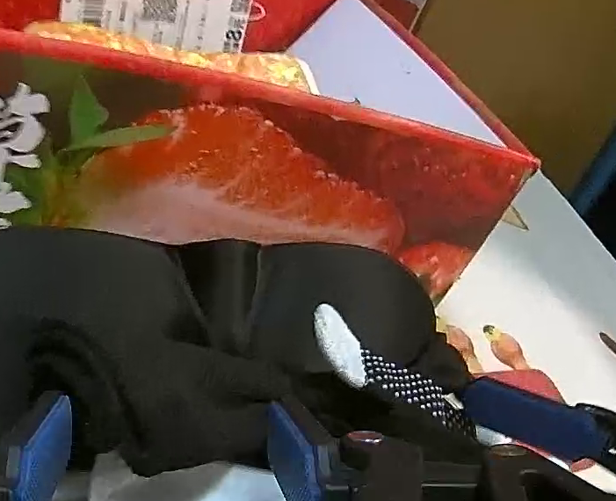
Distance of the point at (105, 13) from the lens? It's roughly 40.5 cm from the lens.
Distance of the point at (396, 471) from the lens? It's roughly 9.8 cm from the lens.
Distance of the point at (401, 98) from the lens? It's roughly 39.3 cm from the lens.
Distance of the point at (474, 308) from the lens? It's roughly 44.7 cm from the lens.
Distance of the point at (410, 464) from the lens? It's roughly 10.1 cm from the lens.
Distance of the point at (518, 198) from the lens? It's roughly 64.8 cm from the lens.
